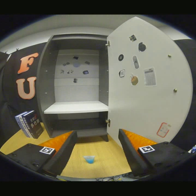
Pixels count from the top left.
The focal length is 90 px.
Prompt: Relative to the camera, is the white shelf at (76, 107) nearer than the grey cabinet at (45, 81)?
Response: No.

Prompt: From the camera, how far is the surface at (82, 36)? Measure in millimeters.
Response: Estimated at 486mm.

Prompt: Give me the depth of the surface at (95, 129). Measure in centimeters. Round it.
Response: Depth: 70cm.

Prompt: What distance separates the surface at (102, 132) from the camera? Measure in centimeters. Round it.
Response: Roughly 66cm.

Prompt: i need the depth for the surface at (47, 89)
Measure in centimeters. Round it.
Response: About 49cm from the camera.

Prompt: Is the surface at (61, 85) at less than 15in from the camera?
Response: No.

